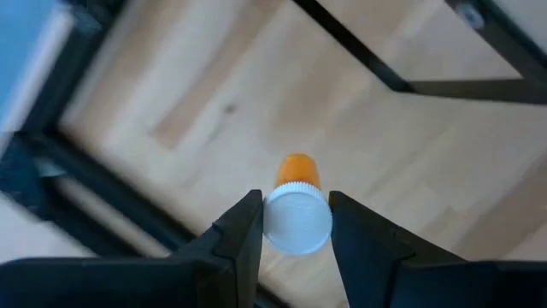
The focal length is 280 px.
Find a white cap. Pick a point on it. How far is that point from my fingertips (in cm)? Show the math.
Where the fingertips would meet: at (300, 204), depth ≈ 11.0 cm
White cap: at (297, 210), depth ≈ 9.5 cm
Forward = object depth − fingertip depth = 9.5 − 11.0 = -1.5 cm
Right of the fingertips ≈ -0.3 cm
Down from the fingertips ≈ -0.1 cm
Total distance = √(forward² + right² + down²) = √((-1.5)² + (-0.3)² + (-0.1)²) = 1.5 cm
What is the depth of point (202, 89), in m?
0.22
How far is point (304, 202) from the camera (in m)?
0.10
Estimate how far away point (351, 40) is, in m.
0.20
